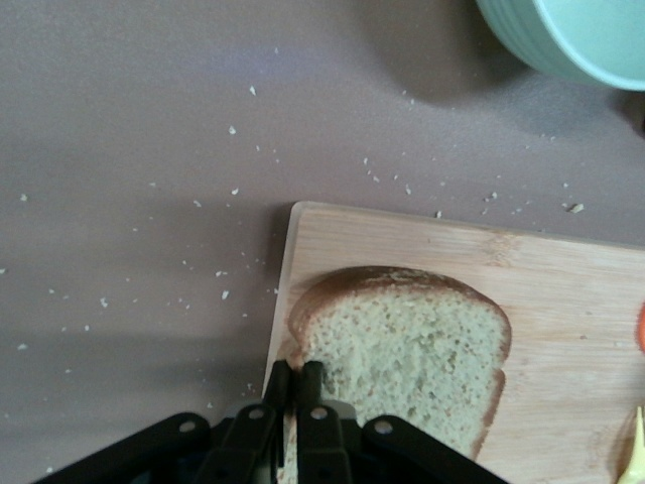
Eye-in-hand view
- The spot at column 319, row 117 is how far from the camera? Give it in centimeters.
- 15.8 cm
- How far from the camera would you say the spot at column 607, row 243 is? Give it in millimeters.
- 208 mm
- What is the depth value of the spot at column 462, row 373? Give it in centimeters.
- 17.0 cm
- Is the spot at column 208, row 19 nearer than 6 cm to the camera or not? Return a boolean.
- false
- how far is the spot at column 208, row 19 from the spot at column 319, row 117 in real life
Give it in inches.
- 2.1 in
